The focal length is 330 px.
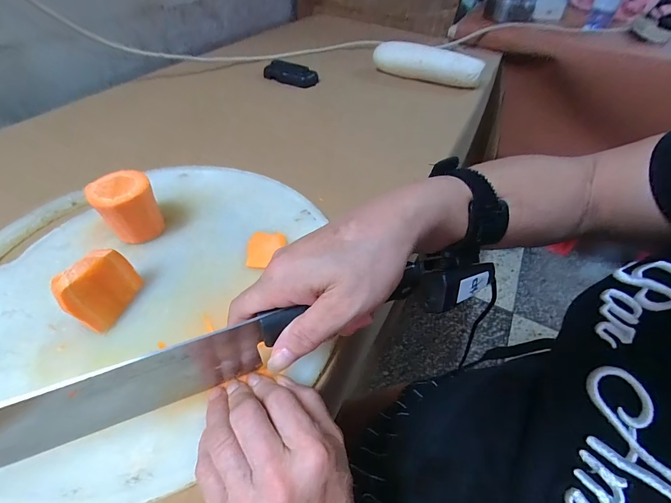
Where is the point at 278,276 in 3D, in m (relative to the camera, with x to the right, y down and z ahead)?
(-0.030, 0.013, 0.176)

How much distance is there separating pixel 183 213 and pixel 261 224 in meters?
0.09

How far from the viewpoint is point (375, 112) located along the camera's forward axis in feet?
2.25

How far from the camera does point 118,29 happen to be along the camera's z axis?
0.72m

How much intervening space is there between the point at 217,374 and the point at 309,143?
2.078ft

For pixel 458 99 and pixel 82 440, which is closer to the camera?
pixel 82 440

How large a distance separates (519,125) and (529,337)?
2.126ft

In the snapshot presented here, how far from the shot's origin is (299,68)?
643mm

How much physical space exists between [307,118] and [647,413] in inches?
27.00

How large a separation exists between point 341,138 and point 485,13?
0.47m

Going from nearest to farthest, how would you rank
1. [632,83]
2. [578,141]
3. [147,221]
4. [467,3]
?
[147,221]
[632,83]
[578,141]
[467,3]

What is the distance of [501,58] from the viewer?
75.8 centimetres

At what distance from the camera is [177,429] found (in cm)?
21.7

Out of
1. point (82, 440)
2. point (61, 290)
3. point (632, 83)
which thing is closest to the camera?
point (82, 440)

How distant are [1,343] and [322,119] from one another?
612mm

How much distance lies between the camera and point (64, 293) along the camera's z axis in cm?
23.5

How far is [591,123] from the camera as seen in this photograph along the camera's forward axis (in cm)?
93.3

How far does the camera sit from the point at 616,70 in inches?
32.06

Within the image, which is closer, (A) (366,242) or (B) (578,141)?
(A) (366,242)

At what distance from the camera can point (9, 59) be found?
0.53 meters

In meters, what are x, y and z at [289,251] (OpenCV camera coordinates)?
(-0.025, 0.000, 0.183)

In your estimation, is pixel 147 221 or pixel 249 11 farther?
pixel 249 11

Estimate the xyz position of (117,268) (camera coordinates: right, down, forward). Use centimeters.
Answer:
(-17.7, 1.4, 27.0)
